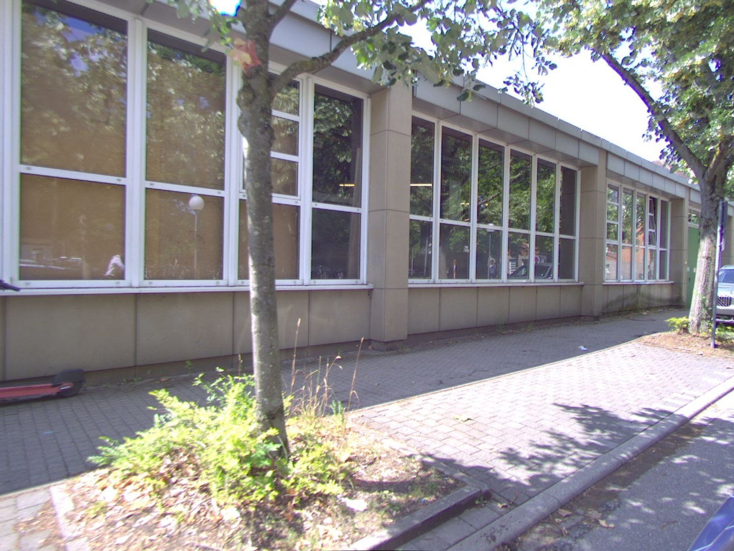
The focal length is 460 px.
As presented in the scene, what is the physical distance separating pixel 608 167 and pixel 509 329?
581 centimetres

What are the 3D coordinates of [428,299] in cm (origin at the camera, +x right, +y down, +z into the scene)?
(116, 42, 848)

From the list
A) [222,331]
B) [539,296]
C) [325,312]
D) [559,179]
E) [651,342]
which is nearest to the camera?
[222,331]

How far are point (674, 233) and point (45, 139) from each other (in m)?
19.7

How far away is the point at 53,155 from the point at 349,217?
3928 mm

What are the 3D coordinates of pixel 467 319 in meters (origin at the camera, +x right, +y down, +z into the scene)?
(2.05, 0.86, 9.22)

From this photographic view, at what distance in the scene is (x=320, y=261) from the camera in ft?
27.7

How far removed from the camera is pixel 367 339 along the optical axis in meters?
7.65

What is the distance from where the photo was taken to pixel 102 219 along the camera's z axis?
5300 millimetres

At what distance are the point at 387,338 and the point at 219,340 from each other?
2672mm

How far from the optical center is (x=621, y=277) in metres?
14.4

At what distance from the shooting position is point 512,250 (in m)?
11.7

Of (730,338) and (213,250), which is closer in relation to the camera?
(213,250)

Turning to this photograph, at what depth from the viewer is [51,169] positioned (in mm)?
4948

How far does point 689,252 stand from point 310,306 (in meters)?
16.8

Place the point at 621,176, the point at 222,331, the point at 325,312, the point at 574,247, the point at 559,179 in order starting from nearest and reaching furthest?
the point at 222,331
the point at 325,312
the point at 559,179
the point at 574,247
the point at 621,176

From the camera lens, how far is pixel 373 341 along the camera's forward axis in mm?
7642

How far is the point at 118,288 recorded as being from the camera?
5.16 meters

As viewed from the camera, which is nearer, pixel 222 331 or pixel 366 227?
pixel 222 331

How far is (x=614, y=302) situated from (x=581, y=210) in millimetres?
3238

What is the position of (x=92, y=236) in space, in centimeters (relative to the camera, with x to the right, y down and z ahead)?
(-318, -43, 536)

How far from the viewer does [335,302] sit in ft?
23.4

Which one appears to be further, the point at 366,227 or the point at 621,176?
the point at 621,176
